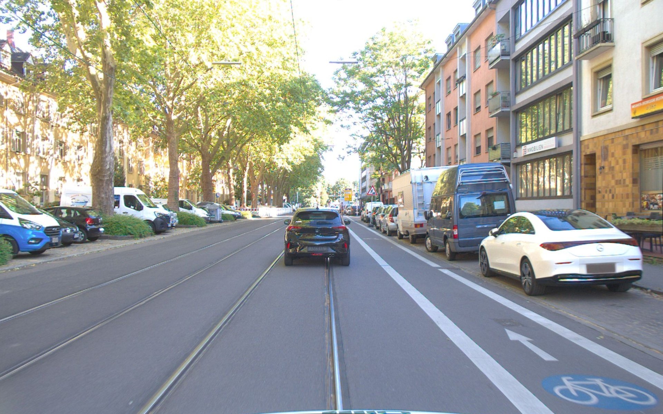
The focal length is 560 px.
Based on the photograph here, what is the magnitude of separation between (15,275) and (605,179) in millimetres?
20073

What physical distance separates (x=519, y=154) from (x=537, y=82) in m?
4.35

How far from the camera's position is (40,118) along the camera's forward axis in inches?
1727

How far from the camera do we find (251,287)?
10.5 meters

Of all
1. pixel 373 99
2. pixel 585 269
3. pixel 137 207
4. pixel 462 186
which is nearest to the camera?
pixel 585 269

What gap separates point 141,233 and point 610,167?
20.7 meters

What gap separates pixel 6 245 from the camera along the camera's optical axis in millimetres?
15520

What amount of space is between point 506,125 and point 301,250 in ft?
79.3

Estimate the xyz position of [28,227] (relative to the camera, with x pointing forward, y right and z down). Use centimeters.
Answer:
(1655, -916, 68)

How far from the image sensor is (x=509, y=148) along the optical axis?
31796 mm

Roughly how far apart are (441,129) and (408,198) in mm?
27798

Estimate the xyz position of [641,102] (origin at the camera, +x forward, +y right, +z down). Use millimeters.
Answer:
(18728, 10239, -3245)

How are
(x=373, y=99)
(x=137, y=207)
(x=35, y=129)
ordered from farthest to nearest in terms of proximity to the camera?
(x=373, y=99) > (x=35, y=129) > (x=137, y=207)

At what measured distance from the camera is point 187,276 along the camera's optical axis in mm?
12246

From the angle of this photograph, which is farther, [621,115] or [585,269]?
[621,115]

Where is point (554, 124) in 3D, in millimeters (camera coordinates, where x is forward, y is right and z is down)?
(27220, 10592, -3700)

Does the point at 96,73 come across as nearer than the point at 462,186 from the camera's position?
No

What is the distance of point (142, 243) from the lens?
24839 millimetres

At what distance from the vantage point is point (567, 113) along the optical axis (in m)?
25.7

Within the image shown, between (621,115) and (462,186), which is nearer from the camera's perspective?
(462,186)

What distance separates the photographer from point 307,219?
13.7 meters

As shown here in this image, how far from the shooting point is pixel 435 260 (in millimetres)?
16349

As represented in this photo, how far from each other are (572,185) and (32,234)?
21.1 metres
